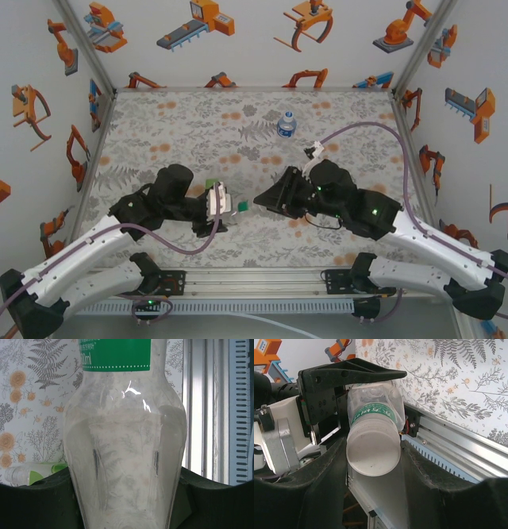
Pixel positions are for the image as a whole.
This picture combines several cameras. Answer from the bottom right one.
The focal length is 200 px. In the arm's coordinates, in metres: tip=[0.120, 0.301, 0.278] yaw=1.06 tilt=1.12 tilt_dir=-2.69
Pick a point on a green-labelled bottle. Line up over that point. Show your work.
Green-labelled bottle: at (375, 413)
Spot straight below the gripper: (374, 444)
Gap right in the image ≈ -0.018 m
Gap up in the image ≈ 0.018 m
Image right, in the arm's axes = (cos(yaw), sin(yaw)) = (cos(1.06), sin(1.06)) = (0.489, 0.872)
Image up, in the arm's axes = (-sin(yaw), cos(yaw)) = (-0.872, 0.489)
Move = gap right · image right + gap up · image up = -0.018 · (0.489, 0.872) + 0.018 · (-0.872, 0.489) = (-0.024, -0.007) m
New position = tip + move = (0.120, 0.301) + (-0.024, -0.007) = (0.096, 0.294) m
Distance to move = √((-0.024)² + (-0.007)²) = 0.025 m
Lined up already (within 0.02 m)? 0.025 ≥ 0.02, so no
